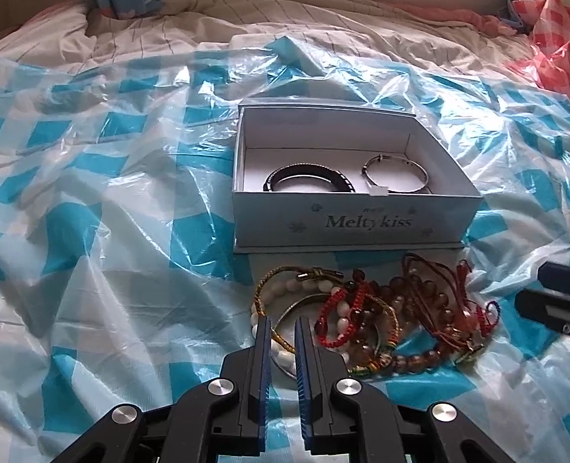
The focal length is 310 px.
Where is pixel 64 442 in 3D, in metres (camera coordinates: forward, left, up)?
(0.105, 0.117, -0.110)

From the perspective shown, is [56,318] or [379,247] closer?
[56,318]

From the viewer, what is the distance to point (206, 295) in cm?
17.1

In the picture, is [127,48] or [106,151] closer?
[106,151]

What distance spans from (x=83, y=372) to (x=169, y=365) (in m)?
0.049

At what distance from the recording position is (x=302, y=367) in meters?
0.089

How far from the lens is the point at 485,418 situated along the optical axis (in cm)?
12.8

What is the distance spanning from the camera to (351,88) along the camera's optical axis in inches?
16.45

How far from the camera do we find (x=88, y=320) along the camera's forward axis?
5.62 inches

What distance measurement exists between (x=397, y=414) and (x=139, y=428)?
0.065 m

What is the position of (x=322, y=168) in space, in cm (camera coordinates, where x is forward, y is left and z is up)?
(26.4, -3.2, 5.4)

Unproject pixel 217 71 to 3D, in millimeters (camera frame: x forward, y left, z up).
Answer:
(425, 101, 245)

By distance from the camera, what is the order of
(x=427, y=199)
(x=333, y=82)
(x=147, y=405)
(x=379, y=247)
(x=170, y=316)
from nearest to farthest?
(x=147, y=405), (x=170, y=316), (x=427, y=199), (x=379, y=247), (x=333, y=82)

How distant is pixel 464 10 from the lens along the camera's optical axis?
0.829m

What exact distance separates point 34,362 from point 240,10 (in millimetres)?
879

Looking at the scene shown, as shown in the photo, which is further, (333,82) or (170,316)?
(333,82)

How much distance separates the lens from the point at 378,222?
7.89 inches

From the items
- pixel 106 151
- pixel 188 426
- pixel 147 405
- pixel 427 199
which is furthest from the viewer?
pixel 106 151

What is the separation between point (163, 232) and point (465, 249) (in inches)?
8.91

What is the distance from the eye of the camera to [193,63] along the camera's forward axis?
1.447ft

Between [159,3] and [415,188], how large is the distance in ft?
2.708

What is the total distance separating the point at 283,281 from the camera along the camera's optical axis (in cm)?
19.6

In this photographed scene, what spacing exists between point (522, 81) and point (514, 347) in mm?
815
